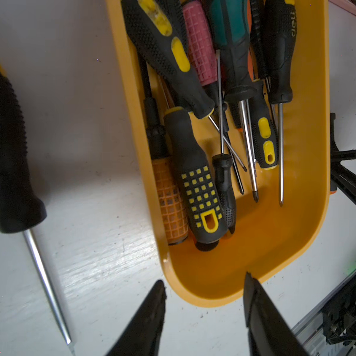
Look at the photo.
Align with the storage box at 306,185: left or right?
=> Right.
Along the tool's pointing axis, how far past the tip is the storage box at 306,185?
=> Estimated 10.4 centimetres.
